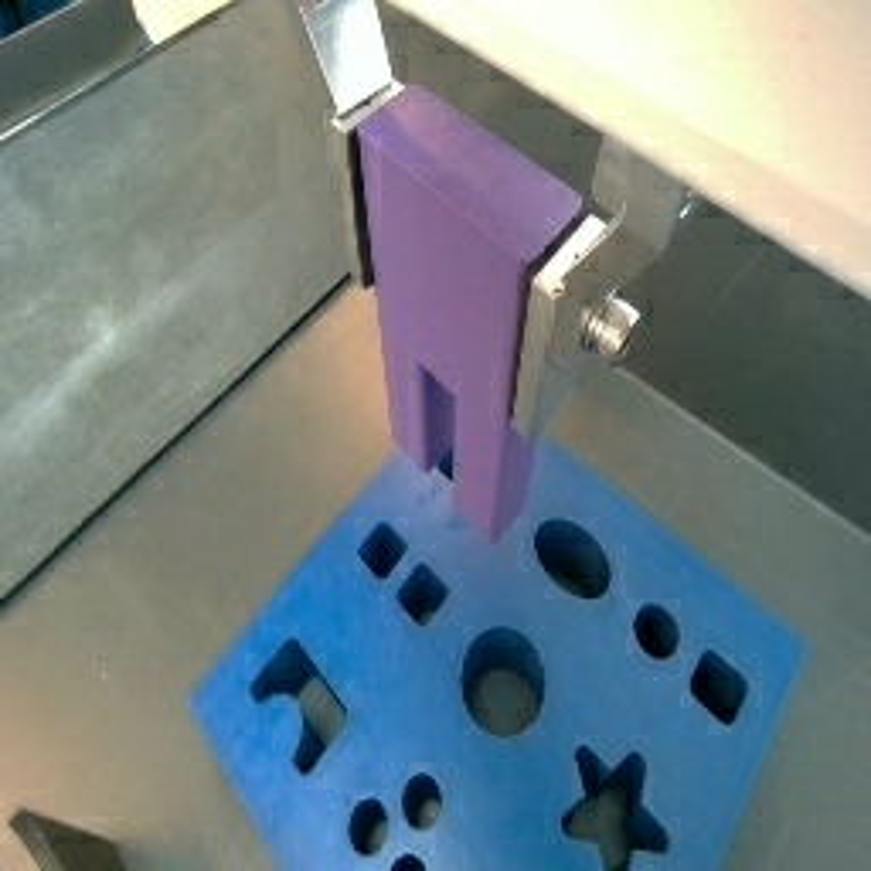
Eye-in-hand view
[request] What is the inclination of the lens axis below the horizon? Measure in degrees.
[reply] 52
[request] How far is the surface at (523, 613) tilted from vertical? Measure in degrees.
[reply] 89
